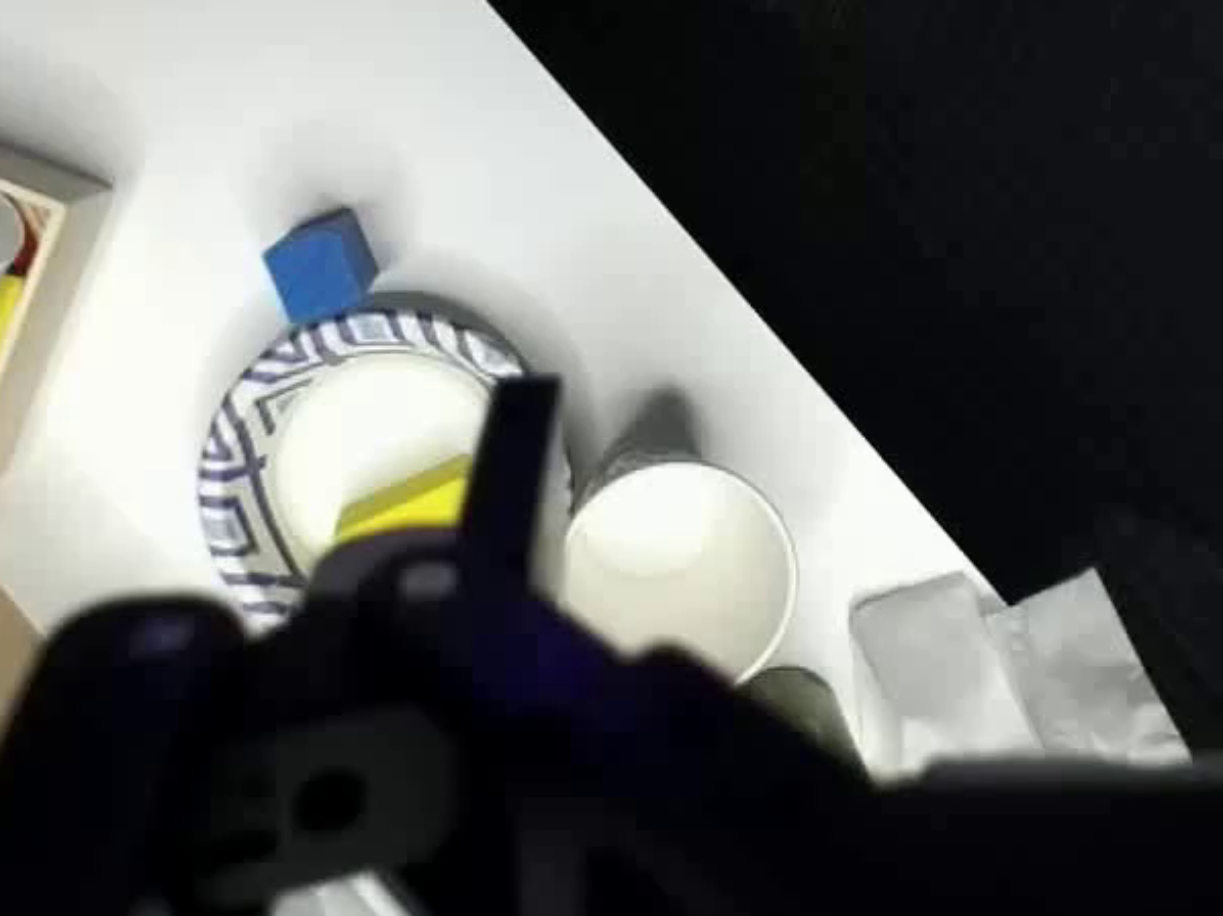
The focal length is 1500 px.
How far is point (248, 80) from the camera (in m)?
0.623
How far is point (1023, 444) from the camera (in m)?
1.512
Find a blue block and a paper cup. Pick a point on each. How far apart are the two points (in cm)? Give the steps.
Blue block: pixel (318, 260), depth ≈ 57.3 cm
Paper cup: pixel (682, 551), depth ≈ 56.6 cm
Gap across the image ≈ 17.7 cm
Depth gap = 57.3 − 56.6 = 0.7 cm
Straight-line distance = √(gap across the image² + depth gap²) = √(17.7² + 0.7²) = 17.7 cm
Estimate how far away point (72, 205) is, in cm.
57.3
